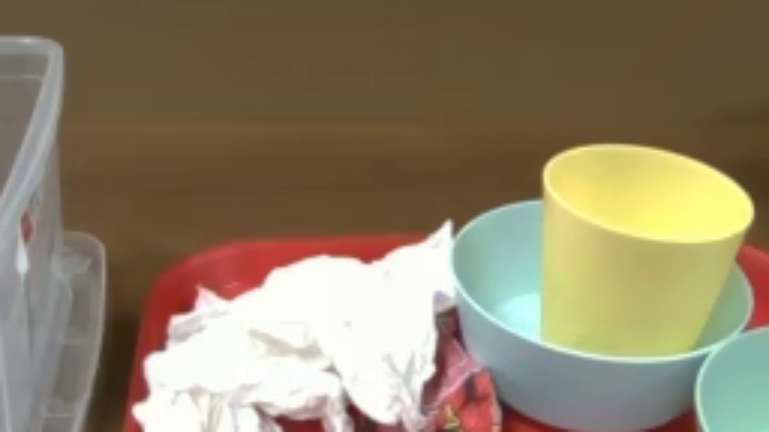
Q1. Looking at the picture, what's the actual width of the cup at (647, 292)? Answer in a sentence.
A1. It's about 6.6 centimetres across.

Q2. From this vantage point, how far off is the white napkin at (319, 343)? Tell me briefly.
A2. Approximately 36.4 centimetres.

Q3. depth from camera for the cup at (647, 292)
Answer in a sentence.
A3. It's 34.0 centimetres away.

